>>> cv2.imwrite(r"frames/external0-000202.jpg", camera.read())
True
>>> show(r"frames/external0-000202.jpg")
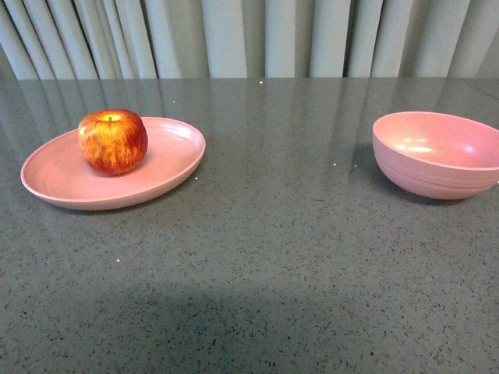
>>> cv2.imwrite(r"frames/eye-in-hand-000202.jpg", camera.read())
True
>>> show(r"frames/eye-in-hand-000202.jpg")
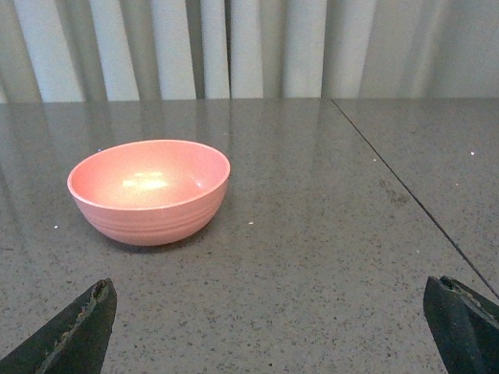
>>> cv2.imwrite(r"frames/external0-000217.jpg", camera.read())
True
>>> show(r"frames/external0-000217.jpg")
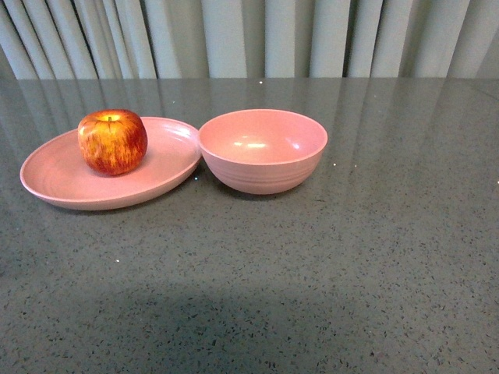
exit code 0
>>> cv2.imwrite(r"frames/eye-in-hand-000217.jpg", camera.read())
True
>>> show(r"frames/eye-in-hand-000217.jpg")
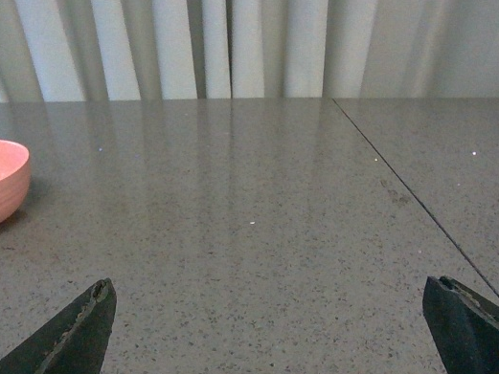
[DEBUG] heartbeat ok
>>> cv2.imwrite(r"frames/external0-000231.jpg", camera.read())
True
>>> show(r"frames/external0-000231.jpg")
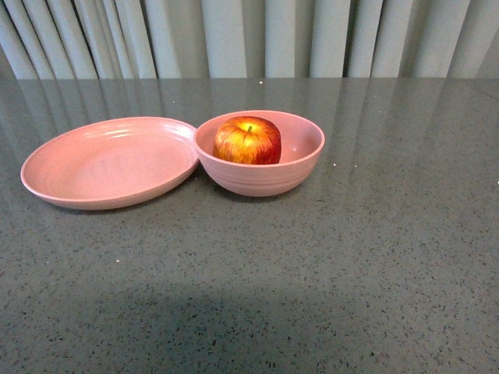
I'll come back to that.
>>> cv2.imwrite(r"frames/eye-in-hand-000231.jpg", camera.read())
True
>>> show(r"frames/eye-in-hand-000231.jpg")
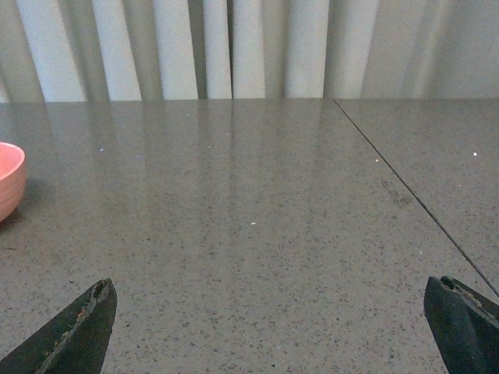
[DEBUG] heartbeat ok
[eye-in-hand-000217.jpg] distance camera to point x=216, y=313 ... 25.7 centimetres
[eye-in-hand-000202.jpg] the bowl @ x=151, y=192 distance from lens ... 38.3 centimetres
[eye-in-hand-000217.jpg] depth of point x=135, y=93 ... 72.3 centimetres
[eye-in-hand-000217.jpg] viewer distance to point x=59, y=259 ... 30.2 centimetres
